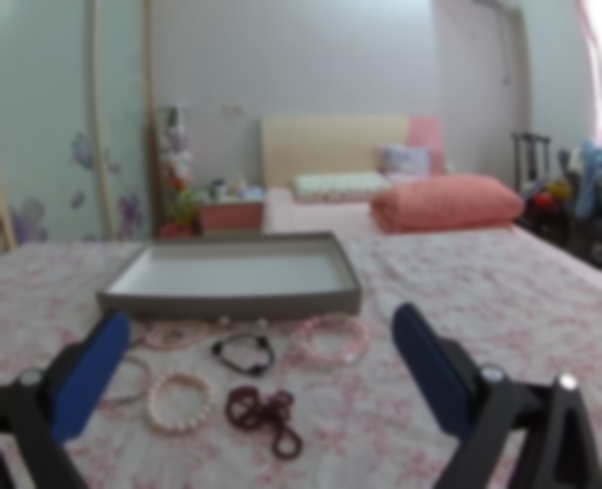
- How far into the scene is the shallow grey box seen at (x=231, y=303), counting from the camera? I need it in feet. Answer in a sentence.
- I'd estimate 1.1 feet.
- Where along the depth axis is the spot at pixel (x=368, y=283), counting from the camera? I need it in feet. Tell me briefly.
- About 1.4 feet from the camera.
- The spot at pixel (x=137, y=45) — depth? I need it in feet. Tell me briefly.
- Around 5.9 feet.
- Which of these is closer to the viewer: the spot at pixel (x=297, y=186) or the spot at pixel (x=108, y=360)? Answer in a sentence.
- Pretty sure it's the spot at pixel (x=108, y=360).
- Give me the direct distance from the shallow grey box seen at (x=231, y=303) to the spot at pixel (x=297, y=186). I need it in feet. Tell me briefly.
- 6.0 feet
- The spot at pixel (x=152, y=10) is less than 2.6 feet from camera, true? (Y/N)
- N
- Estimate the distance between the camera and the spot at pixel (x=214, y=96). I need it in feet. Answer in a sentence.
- It's 7.2 feet away.
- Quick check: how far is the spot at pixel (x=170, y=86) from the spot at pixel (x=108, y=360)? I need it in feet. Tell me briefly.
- Approximately 8.5 feet.
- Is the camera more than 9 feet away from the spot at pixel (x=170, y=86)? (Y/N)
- N
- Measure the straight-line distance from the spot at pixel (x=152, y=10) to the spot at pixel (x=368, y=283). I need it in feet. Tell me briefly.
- roughly 9.0 feet
